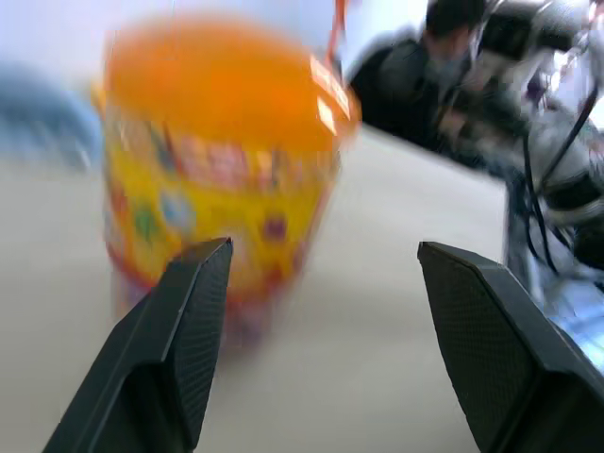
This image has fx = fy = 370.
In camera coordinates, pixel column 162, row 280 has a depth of 7.1 centimeters.
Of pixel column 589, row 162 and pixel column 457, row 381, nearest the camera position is pixel column 457, row 381.
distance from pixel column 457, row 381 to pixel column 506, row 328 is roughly 2.2 centimeters
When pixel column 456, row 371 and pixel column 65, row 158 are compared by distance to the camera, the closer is pixel column 456, row 371.
